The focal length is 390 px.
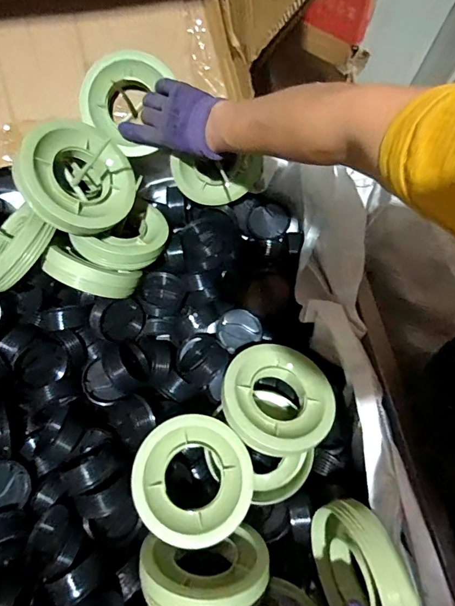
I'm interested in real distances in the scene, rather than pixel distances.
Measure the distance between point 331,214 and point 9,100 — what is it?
1.534ft

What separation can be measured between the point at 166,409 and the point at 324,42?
47.7 cm

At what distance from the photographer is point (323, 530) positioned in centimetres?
48.2

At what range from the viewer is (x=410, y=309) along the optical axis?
0.54 m

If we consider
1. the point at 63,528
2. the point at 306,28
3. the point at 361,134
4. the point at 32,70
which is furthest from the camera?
the point at 32,70

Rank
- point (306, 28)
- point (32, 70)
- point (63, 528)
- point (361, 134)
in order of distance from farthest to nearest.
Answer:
1. point (32, 70)
2. point (63, 528)
3. point (306, 28)
4. point (361, 134)

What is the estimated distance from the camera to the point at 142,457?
0.45 meters

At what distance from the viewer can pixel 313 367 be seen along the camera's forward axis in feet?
1.68

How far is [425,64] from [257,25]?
256 mm

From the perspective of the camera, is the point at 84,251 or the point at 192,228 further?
the point at 192,228

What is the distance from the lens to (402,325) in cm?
54.5

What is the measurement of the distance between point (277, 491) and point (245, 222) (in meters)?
0.40

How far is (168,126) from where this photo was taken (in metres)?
0.48

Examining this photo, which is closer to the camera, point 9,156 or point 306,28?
point 306,28

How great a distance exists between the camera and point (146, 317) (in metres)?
0.56

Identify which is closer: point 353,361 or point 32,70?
point 353,361

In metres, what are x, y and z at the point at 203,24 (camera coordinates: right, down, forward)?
(-0.034, -0.386, 0.529)

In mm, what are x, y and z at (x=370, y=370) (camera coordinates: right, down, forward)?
(163, 76, 457)

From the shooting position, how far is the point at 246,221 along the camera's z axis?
0.65 metres

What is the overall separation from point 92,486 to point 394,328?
43.2 centimetres

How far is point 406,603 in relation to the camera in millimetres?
369

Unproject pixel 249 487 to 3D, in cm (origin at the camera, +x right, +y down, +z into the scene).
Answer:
(2.4, 20.8, 44.7)

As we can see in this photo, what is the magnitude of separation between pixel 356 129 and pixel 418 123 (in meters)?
0.06
